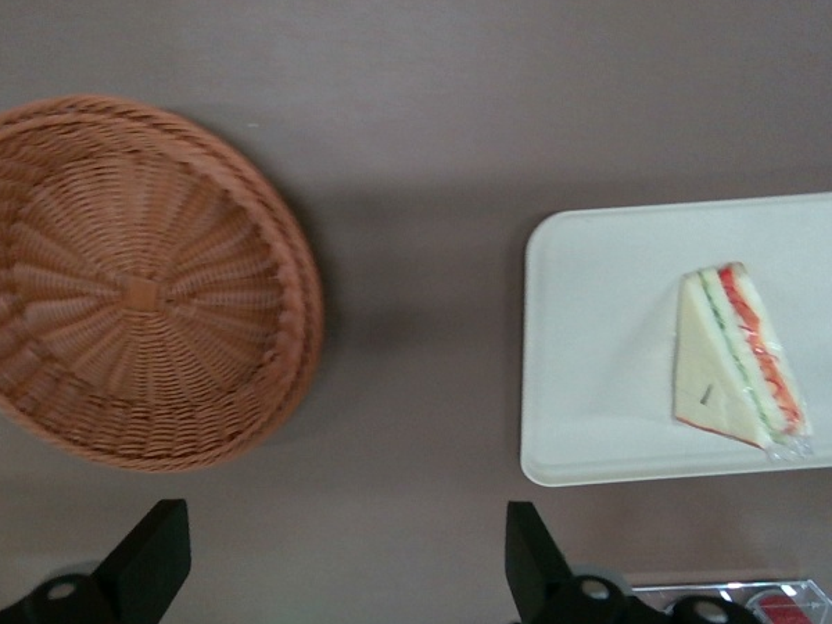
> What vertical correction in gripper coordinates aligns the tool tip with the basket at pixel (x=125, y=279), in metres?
up by 0.052
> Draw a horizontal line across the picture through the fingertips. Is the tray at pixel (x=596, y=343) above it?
yes
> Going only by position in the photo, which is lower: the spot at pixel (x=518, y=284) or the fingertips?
the fingertips
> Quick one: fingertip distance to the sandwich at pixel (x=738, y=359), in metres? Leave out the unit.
0.372
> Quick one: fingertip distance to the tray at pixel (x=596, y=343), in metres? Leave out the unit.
0.368
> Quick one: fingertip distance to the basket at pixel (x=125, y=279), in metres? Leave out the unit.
0.351
